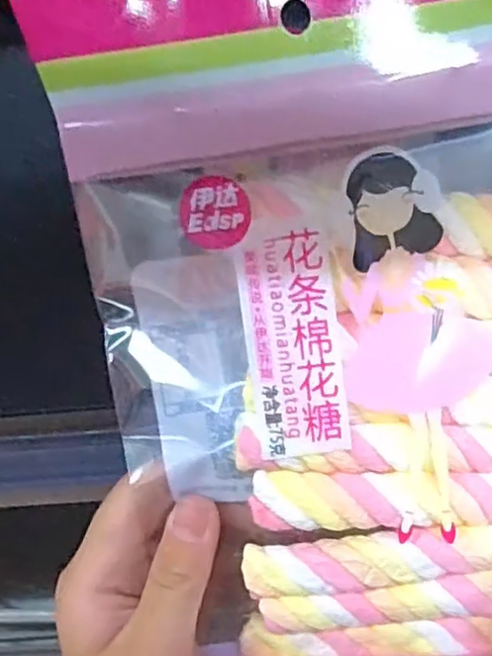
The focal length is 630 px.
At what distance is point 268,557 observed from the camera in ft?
0.622

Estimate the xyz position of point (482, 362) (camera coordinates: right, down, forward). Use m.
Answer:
(0.068, 0.010, 0.175)

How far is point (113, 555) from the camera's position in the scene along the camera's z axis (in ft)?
0.632

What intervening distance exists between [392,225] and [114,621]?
0.145 metres

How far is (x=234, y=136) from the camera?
19.1cm

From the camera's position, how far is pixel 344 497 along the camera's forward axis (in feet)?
0.588

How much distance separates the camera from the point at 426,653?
0.191 meters

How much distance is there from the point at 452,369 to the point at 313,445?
0.046m

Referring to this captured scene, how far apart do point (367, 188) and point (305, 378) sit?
0.054m

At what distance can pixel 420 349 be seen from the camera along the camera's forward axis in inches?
6.89

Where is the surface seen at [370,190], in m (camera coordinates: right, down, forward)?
(0.035, -0.035, 0.176)

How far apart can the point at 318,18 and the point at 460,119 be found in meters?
0.045

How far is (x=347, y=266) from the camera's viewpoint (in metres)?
0.178

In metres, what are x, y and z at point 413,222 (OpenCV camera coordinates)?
(0.046, -0.028, 0.175)

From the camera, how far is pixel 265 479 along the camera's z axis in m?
0.184

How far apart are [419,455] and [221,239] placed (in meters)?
0.083

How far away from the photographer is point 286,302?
181 mm

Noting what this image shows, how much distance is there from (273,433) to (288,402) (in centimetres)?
1.0
